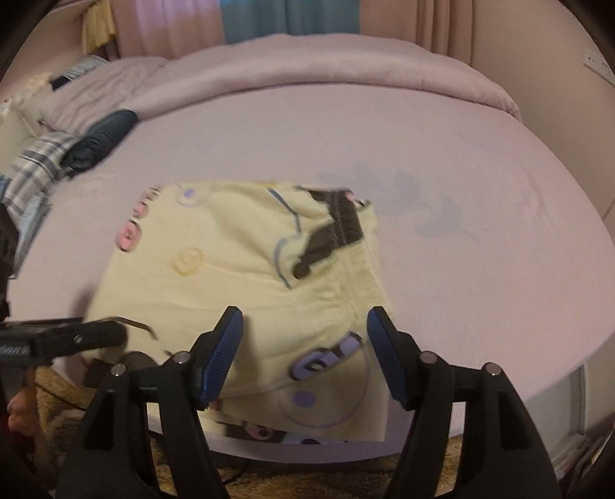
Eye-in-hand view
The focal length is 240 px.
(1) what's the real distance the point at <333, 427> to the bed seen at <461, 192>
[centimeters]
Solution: It's about 25.5 centimeters.
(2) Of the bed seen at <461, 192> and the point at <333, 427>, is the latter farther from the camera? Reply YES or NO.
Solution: NO
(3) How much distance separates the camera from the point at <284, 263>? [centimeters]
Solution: 15.6 centimeters from the camera.
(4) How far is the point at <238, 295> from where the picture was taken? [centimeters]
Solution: Roughly 15.1 centimeters from the viewpoint.
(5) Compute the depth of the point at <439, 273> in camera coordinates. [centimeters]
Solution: It's 16.3 centimeters away.
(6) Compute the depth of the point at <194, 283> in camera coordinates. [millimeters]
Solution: That's 158 millimeters.
